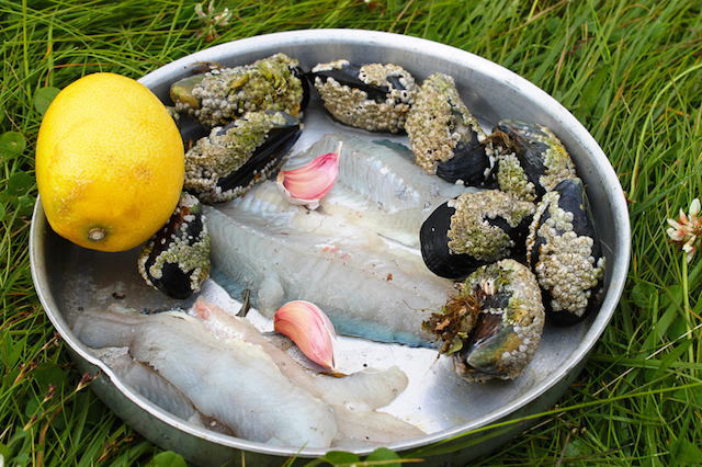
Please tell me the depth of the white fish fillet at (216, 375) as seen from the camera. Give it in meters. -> 0.326
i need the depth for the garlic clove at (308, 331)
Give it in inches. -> 13.9
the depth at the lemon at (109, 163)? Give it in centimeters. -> 31.4
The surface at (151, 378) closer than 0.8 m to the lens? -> Yep.
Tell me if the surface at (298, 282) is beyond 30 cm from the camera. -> Yep.
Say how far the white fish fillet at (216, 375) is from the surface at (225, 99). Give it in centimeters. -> 13.2
